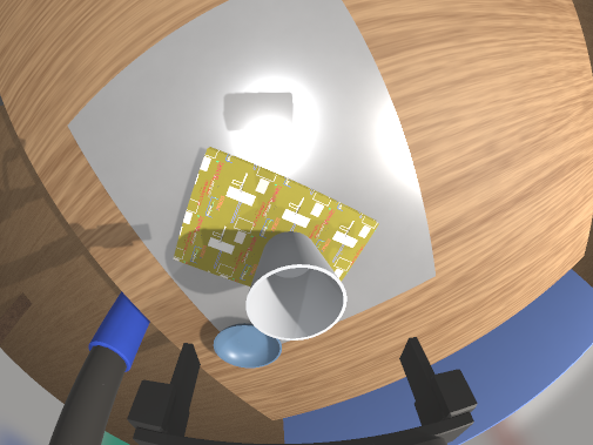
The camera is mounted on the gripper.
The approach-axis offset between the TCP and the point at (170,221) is 17.7 centimeters.
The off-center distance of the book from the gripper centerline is 3.4 centimeters to the left.
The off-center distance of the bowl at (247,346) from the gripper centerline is 6.3 centimeters to the left.
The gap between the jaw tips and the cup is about 16.8 centimeters.
